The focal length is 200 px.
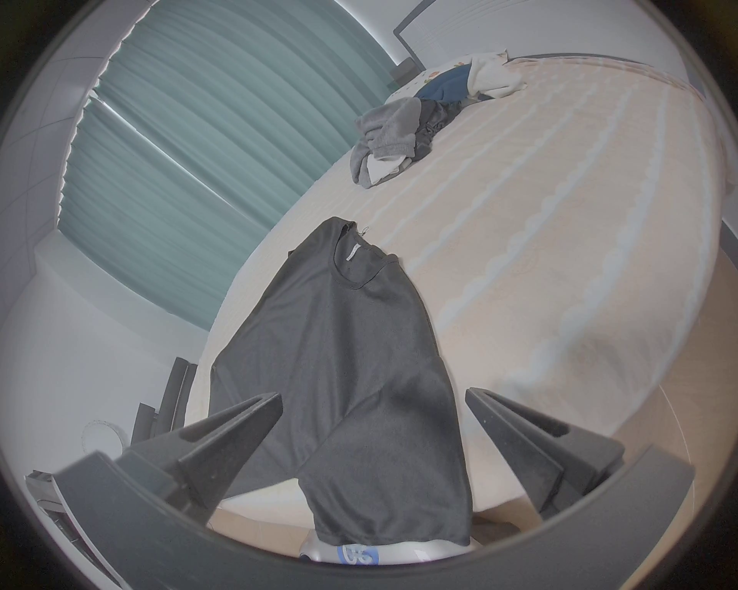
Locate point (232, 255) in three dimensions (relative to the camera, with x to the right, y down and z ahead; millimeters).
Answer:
(-1291, -371, 1663)

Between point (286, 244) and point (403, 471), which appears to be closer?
point (403, 471)

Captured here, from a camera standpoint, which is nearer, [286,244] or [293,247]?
[293,247]

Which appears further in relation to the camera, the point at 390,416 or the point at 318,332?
the point at 318,332

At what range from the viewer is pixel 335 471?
136 mm

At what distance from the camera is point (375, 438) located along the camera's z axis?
5.28 inches

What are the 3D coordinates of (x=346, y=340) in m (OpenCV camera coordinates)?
(-0.024, 0.051, 0.218)

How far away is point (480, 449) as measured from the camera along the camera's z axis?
9.7cm

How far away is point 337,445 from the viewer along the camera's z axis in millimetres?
148

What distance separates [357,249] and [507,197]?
21.4cm

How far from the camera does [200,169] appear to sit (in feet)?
3.66

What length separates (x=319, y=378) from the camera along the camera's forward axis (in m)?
0.21

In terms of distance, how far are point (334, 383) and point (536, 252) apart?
0.22m

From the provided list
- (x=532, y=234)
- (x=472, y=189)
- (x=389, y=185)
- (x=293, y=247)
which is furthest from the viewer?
(x=293, y=247)

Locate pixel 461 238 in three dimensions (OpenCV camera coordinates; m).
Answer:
(0.098, -0.059, 0.193)

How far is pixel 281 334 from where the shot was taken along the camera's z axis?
333mm

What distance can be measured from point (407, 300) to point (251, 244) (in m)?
1.89

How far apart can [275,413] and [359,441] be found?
9.3 centimetres

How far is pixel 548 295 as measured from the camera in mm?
112

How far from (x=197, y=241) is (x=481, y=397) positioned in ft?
7.26

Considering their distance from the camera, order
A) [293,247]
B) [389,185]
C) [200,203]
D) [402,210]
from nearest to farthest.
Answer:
1. [402,210]
2. [389,185]
3. [293,247]
4. [200,203]

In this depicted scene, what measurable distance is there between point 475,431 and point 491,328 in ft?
0.24

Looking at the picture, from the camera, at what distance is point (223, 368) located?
0.47 meters
